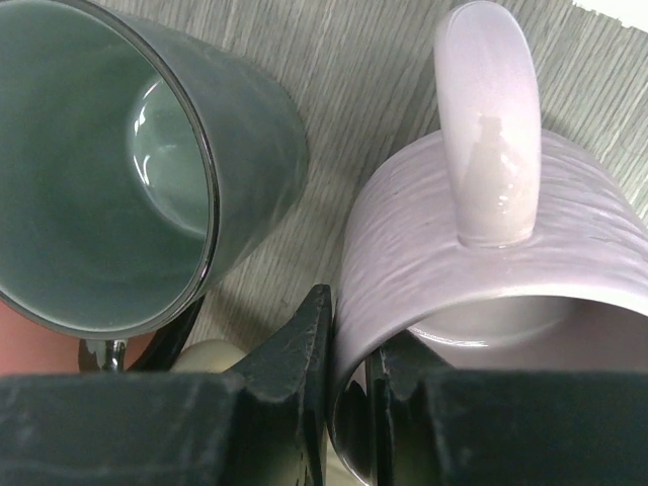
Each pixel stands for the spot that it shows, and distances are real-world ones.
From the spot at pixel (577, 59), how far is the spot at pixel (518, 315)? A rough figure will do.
Around 97 millimetres
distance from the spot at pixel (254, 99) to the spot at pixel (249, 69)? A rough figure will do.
Around 24 millimetres
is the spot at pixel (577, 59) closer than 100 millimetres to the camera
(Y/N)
N
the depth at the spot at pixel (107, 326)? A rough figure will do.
Around 130 millimetres
